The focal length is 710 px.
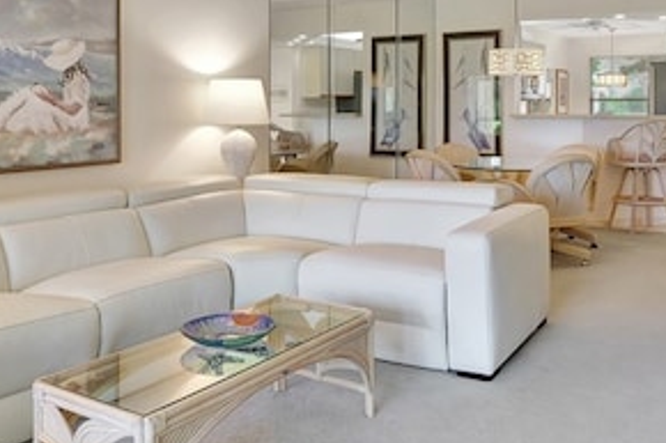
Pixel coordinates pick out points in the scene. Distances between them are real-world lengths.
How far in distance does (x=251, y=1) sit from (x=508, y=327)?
302cm

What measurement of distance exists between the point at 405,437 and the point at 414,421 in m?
0.14

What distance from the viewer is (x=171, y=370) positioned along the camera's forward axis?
7.80 ft

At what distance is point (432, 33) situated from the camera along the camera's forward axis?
23.9 feet

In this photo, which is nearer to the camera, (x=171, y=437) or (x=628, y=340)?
(x=171, y=437)

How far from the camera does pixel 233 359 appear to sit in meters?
2.43

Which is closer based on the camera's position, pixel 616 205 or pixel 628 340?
pixel 628 340

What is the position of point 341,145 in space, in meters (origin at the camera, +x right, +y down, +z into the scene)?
(0.08, -0.67, 6.12)

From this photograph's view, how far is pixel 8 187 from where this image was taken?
12.1 feet

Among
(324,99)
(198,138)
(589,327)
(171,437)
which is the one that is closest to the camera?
(171,437)

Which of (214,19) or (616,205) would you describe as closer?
(214,19)

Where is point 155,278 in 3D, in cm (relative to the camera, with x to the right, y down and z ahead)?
(-75, 23, 316)

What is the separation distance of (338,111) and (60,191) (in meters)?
2.74

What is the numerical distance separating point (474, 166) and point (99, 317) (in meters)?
3.66

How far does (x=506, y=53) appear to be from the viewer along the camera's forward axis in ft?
20.5

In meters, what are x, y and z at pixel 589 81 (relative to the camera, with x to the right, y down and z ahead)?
(3.37, -1.84, 8.97)

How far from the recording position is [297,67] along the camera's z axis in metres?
5.48

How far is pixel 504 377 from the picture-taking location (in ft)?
10.4

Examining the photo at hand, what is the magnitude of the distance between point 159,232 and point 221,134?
1.28 m

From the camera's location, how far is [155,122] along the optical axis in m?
4.42

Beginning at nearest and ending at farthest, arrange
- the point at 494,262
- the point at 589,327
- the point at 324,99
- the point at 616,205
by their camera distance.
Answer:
the point at 494,262 → the point at 589,327 → the point at 324,99 → the point at 616,205

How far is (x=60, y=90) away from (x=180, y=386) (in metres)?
2.24

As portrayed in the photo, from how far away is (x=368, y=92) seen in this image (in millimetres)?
6484
